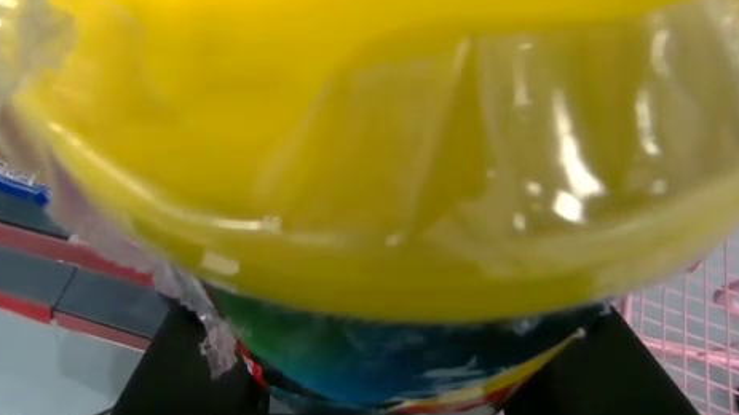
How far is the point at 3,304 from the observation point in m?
1.170

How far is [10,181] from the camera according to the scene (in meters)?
0.750

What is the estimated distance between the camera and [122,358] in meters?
1.171

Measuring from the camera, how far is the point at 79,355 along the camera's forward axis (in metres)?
1.170

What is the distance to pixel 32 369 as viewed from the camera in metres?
1.159

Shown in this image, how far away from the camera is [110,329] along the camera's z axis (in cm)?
112.3
